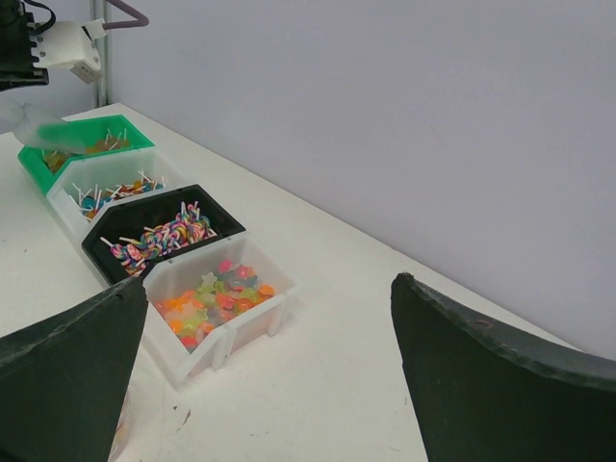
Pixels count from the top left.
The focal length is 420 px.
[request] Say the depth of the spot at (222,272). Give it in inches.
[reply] Approximately 21.9 in.
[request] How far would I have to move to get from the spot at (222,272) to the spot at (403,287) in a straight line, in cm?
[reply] Somewhere around 44.4 cm.
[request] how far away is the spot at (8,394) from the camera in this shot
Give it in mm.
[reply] The camera is 66 mm from the spot at (8,394).
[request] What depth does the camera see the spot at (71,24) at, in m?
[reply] Depth: 0.442 m.
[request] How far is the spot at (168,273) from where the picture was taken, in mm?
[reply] I'd say 485 mm.
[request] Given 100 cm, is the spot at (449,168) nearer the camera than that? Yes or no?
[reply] Yes.
